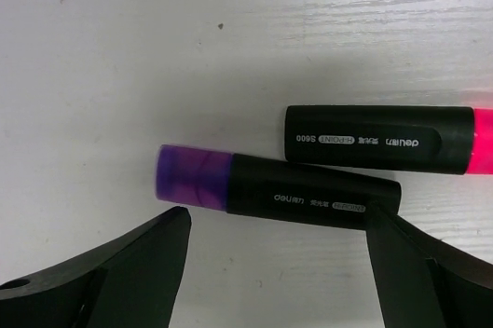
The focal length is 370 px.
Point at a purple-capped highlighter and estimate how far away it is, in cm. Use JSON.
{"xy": [239, 184], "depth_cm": 15.5}
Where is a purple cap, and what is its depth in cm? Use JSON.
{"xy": [191, 175], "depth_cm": 15.6}
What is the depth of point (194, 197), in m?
0.16
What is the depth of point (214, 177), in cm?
15.4
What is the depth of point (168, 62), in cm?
15.8
